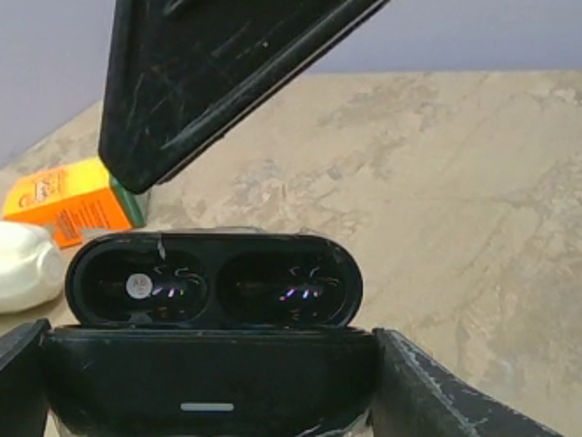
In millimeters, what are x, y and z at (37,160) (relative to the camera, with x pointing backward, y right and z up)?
(-778, -294, 67)

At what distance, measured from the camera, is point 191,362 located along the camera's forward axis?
0.414 ft

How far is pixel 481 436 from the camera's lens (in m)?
0.090

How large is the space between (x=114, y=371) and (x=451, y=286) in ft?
1.111

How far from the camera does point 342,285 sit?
149 millimetres

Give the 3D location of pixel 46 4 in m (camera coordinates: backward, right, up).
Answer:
(-0.824, -0.300, 0.262)

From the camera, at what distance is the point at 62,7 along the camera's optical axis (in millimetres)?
842

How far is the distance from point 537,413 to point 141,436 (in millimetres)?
271

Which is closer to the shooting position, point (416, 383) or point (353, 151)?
point (416, 383)

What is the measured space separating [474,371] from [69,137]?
0.600 meters

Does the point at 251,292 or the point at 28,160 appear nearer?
the point at 251,292

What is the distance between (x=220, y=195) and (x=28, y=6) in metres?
0.395

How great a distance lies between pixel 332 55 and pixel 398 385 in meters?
0.730

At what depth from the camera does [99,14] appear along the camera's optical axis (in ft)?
2.929

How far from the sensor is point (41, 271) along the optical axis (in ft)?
1.609

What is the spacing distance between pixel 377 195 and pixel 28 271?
27.1cm

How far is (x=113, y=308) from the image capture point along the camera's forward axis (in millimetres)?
145

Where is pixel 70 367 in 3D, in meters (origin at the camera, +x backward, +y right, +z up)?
(-0.125, -0.041, -0.028)

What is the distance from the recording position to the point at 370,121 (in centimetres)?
65.6

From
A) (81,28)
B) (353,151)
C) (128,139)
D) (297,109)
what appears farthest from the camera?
(81,28)

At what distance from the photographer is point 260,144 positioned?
2.207 ft

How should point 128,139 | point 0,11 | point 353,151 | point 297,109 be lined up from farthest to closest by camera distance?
point 0,11 > point 297,109 > point 353,151 > point 128,139

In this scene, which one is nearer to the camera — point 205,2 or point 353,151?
point 205,2
